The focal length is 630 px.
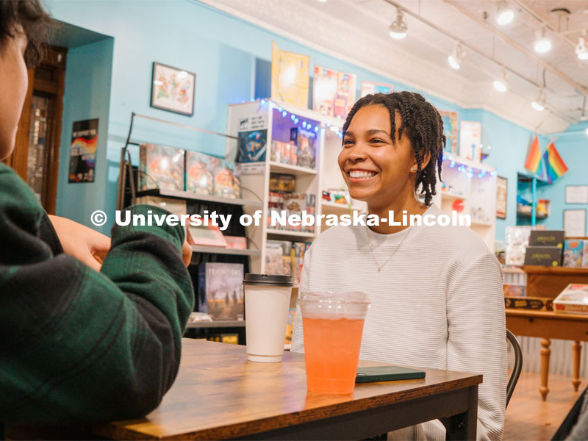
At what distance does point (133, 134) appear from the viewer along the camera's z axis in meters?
4.14

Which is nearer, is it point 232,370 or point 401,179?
point 232,370

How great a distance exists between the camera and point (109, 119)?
4.02 meters

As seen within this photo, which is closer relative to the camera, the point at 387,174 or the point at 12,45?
the point at 12,45

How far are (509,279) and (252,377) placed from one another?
5977 millimetres

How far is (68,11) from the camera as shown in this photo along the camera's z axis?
3779 millimetres

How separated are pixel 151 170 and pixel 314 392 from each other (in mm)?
3244

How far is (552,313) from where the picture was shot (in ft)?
13.3

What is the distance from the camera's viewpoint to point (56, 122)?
4.23 meters

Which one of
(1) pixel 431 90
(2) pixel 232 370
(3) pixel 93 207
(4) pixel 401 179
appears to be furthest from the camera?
(1) pixel 431 90

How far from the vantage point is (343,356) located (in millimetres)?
850

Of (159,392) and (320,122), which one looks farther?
(320,122)

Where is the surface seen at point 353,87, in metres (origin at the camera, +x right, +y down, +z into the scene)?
(0.52, -1.16, 5.50)

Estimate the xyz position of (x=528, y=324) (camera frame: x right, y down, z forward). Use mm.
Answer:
(1542, 685, 4170)

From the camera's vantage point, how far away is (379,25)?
6105 mm

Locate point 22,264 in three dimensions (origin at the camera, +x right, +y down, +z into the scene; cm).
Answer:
(-26, 4, 59)

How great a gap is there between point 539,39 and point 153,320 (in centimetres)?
576

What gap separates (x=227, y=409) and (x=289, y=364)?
0.43 meters

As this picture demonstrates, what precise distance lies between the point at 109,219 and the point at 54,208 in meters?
0.45

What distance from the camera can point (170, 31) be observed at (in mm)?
4436

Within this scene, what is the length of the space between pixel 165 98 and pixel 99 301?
395cm

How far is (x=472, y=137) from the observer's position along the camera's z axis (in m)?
7.44

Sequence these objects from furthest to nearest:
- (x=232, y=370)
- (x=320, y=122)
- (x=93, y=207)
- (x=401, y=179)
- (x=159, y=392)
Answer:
1. (x=320, y=122)
2. (x=93, y=207)
3. (x=401, y=179)
4. (x=232, y=370)
5. (x=159, y=392)
